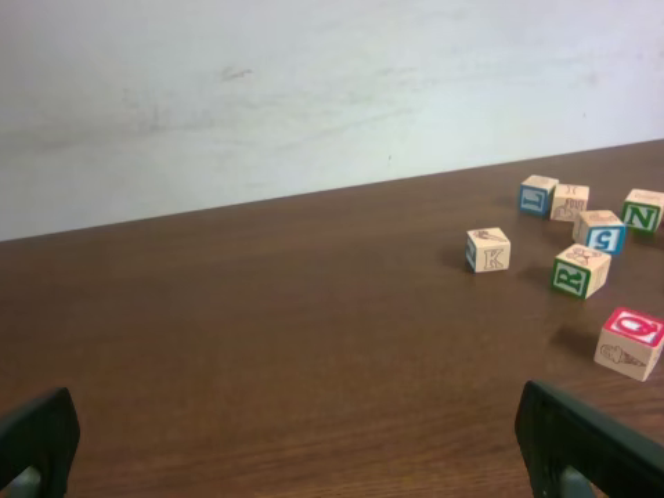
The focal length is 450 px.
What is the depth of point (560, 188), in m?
0.469
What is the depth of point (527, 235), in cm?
45.6
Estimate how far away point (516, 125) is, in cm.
60.0
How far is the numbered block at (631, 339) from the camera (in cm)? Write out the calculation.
True span ≈ 4.0 cm
Edges: (619, 371), (642, 314)
Span in the image = √((642 - 619)² + (371 - 314)²) = 61 px
Distance = focal length · true span / span in the image = 450 · 4.0 / 61 = 29.5 cm
